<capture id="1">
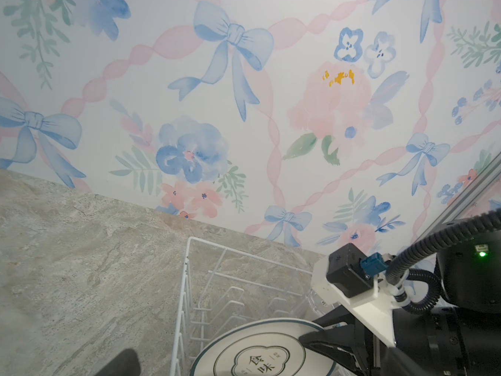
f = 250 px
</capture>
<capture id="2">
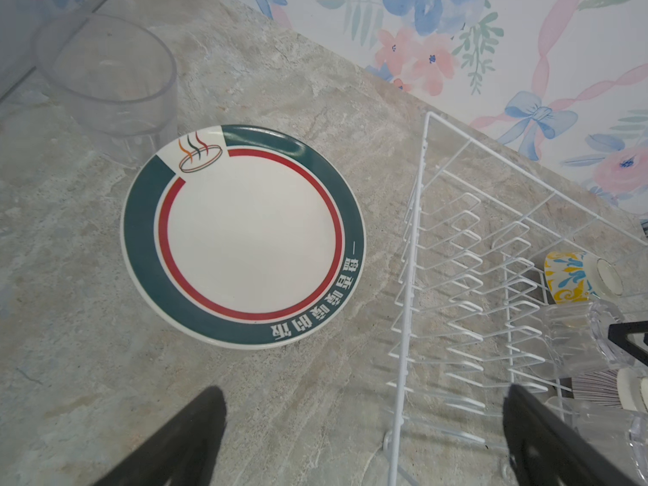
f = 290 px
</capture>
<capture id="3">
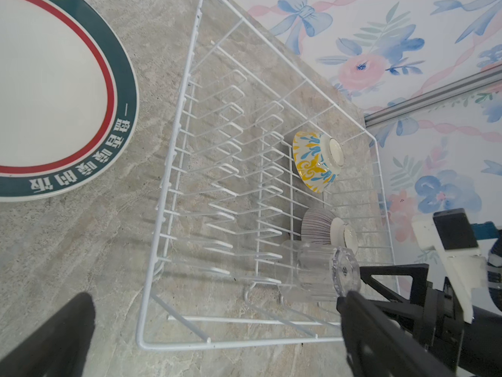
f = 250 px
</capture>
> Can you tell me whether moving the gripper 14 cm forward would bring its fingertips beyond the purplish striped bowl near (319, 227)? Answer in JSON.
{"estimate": false}
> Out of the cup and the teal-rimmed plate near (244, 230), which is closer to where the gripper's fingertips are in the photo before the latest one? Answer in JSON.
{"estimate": "teal-rimmed plate"}
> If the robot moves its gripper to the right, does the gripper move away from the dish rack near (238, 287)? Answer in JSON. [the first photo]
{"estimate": true}
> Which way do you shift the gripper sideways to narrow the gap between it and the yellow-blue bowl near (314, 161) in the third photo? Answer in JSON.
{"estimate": "right"}
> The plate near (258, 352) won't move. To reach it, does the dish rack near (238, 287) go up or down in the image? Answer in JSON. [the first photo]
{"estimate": "down"}
